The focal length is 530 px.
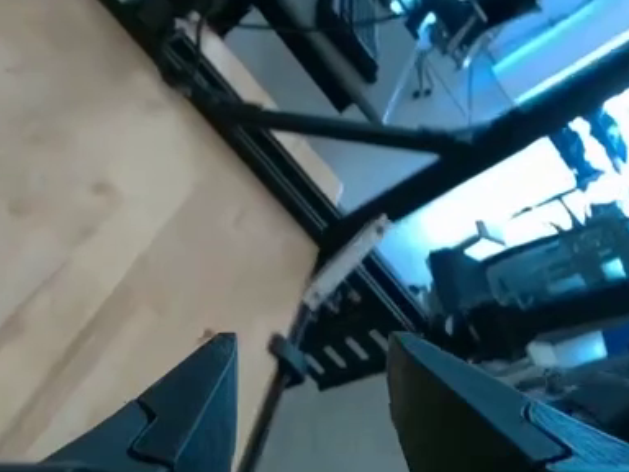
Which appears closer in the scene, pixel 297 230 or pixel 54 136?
pixel 54 136

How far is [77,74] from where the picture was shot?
20.81 inches

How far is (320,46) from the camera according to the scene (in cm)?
92.9

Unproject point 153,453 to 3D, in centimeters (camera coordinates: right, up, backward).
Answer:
(-1.8, -2.5, -5.8)

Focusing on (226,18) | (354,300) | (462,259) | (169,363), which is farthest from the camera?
(462,259)

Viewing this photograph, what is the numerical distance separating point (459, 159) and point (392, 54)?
618 mm

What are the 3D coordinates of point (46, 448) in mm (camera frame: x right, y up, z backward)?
(-184, -146, -341)

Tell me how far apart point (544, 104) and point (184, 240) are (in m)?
0.395

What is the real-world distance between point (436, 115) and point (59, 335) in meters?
4.081

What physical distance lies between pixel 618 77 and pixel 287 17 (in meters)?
0.545

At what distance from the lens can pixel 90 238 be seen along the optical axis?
450 mm

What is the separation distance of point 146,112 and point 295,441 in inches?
15.40

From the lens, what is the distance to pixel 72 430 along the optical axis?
1.185 feet

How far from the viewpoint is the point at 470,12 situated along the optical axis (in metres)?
3.882

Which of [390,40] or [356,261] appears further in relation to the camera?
[390,40]

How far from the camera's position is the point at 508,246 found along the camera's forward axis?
9.155ft

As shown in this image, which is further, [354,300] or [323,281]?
[354,300]

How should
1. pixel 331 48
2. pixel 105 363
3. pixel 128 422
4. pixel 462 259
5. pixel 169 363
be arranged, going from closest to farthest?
1. pixel 128 422
2. pixel 105 363
3. pixel 169 363
4. pixel 331 48
5. pixel 462 259

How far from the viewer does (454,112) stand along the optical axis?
14.751 ft

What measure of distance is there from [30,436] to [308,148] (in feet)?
1.941

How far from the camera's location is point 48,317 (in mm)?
385

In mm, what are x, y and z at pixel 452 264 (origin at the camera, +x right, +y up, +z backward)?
(601, -128, -2407)

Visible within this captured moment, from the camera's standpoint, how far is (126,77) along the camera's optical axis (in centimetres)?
58.7
